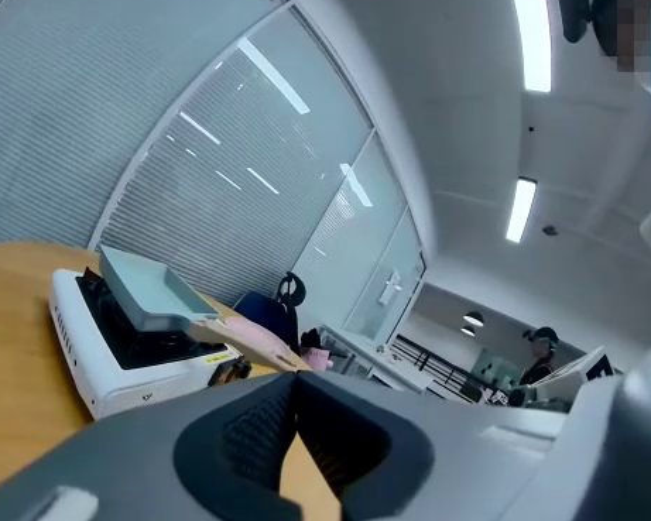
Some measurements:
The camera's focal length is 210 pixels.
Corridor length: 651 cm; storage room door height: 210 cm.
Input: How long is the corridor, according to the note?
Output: 651 cm
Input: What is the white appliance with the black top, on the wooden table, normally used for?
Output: Heating and cooking food
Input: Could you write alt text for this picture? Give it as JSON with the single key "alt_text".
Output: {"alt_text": "Tilted wide-angle view from a gripper camera of a pale green pan on a white portable stove, on a wooden table beside a frosted glass partition, with a person in a dark cap in the background."}
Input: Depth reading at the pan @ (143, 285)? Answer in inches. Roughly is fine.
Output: About 12 inches from the camera.
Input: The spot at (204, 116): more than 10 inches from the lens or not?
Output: Yes.
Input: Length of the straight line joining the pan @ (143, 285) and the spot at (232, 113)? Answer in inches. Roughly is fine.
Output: approx 37 inches
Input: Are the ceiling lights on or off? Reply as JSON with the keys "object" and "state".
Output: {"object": "ceiling lights", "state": "on"}
